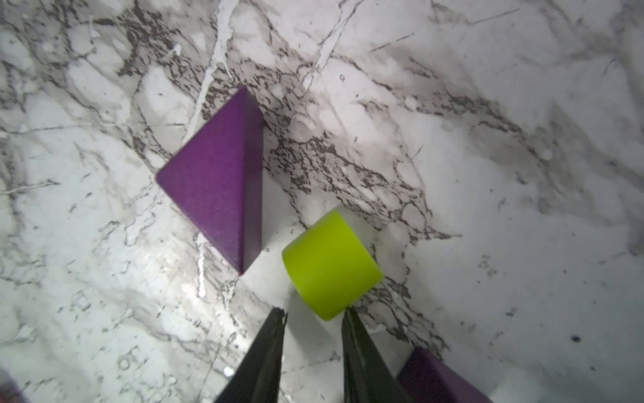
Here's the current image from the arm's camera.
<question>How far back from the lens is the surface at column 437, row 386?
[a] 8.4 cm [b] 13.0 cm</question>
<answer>[a] 8.4 cm</answer>
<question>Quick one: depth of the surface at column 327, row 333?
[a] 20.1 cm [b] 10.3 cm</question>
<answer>[b] 10.3 cm</answer>
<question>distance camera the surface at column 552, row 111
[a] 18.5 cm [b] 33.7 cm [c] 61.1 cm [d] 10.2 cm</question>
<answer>[d] 10.2 cm</answer>
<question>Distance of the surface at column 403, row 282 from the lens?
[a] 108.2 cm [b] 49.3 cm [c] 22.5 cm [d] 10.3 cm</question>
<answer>[d] 10.3 cm</answer>
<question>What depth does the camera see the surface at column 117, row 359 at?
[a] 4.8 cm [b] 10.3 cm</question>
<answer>[b] 10.3 cm</answer>
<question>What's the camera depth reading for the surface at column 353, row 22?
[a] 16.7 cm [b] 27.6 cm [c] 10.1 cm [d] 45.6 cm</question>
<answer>[c] 10.1 cm</answer>
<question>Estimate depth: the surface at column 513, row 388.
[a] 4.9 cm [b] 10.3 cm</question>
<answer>[b] 10.3 cm</answer>
